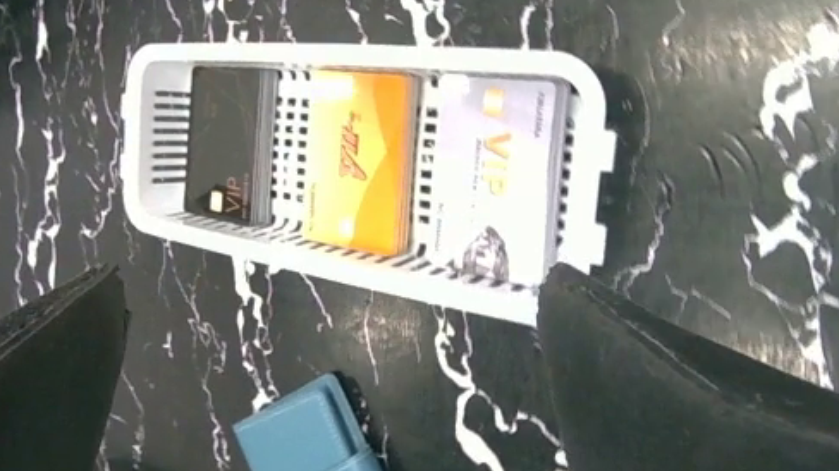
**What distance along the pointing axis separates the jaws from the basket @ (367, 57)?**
17.4 centimeters.

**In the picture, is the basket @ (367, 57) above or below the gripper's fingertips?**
Above.

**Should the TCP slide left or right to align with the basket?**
Right.

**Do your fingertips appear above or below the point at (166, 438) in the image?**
Above.

